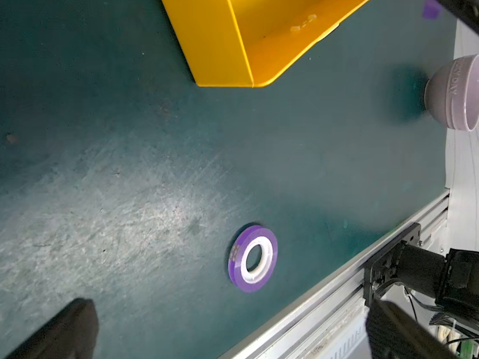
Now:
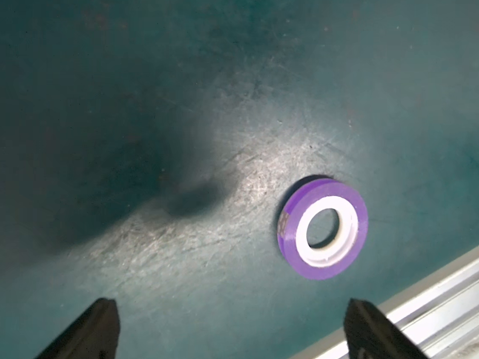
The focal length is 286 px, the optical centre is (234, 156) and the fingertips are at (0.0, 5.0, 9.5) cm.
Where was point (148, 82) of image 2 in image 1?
[181, 151]
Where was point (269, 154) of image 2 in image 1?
[231, 206]
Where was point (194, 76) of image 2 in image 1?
[205, 152]
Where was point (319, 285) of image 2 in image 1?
[245, 298]
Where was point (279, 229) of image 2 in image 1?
[231, 256]
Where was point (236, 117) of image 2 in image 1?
[219, 181]
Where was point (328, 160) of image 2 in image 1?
[260, 214]
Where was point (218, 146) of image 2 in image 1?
[207, 197]
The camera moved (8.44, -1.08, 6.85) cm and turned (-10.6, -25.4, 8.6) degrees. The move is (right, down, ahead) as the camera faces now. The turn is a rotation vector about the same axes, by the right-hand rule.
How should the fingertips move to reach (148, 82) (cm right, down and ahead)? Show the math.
Match in image 1: (181, 151)
Lens distortion: small
Without the rotation = (181, 151) rotated by (10.6, 25.4, -8.6) degrees = (306, 95)
Disparity in x = 306 - 148 = 158 px
Pixels from centre = 306 - 234 = 72 px
Depth = (focal length × move right - pixels from centre × move ahead) / disparity = (286 × 8.44 - 72 × 6.85) / 158 = (2413.84 - 493.2) / 158 = 1920.64 / 158 = 12.2 cm
Right of the camera ≈ -3.7 cm
Down from the camera ≈ -2.9 cm
Offset = (right, down, depth) - fingertips = (-3.7, -2.9, 12.2) - (0.0, 5.0, 9.5) = (-3.7, -7.9, 2.7) cm
Between the fingers? no
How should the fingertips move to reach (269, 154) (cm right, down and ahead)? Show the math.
Match in image 1: (231, 206)
Lens distortion: small
Without the rotation = (231, 206) rotated by (10.6, 25.4, -8.6) degrees = (369, 144)
Disparity in x = 369 - 269 = 100 px
Pixels from centre = 369 - 234 = 135 px
Depth = (focal length × move right - pixels from centre × move ahead) / disparity = (286 × 8.44 - 135 × 6.85) / 100 = (2413.84 - 924.75) / 100 = 1489.09 / 100 = 14.9 cm
Right of the camera = (x - centre x) × depth / focal length = (269 - 234) × 14.9 / 286 = 1.8 cm
Down from the camera = (y - centre y) × depth / focal length = (154 - 156) × 14.9 / 286 = -0.1 cm
Offset = (right, down, depth) - fingertips = (1.8, -0.1, 14.9) - (0.0, 5.0, 9.5) = (1.8, -5.1, 5.4) cm
Between the fingers? no
